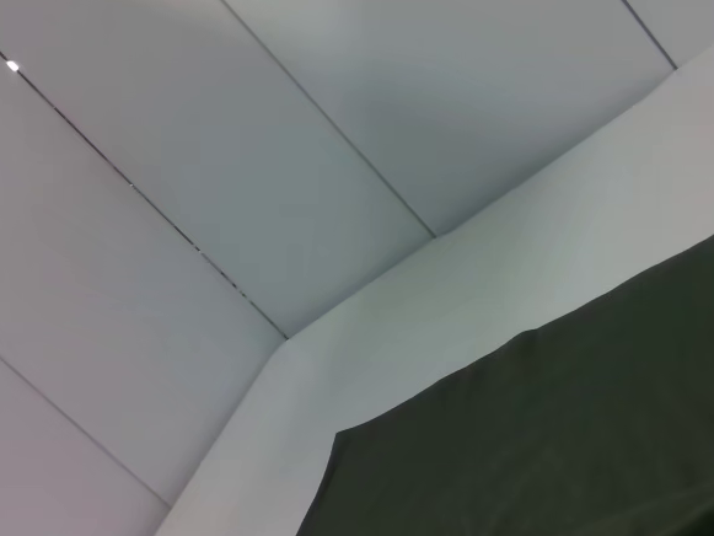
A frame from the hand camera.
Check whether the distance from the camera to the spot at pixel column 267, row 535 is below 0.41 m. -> no
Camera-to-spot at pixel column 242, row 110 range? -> 1.115 m
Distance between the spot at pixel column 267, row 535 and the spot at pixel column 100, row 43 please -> 0.775 m
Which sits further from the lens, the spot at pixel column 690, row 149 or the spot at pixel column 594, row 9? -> the spot at pixel column 594, row 9
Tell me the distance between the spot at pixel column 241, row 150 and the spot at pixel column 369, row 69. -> 0.255 m
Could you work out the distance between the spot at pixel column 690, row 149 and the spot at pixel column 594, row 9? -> 0.271 m
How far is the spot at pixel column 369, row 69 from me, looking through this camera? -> 1.015 m
